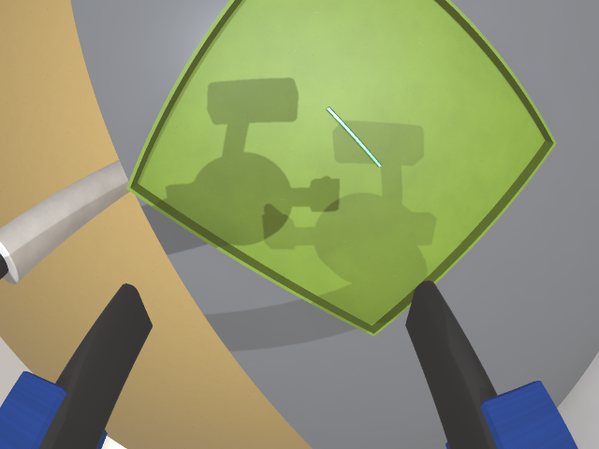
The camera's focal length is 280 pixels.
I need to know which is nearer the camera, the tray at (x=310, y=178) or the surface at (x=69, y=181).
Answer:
The tray at (x=310, y=178).
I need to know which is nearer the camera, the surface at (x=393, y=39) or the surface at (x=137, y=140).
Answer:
The surface at (x=393, y=39).
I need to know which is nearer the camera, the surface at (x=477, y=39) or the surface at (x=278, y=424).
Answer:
The surface at (x=477, y=39).
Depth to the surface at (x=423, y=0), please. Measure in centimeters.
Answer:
15.3 cm.
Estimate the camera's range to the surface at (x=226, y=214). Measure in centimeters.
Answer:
23.8 cm.
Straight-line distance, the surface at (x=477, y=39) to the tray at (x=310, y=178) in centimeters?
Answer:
18.4 cm.
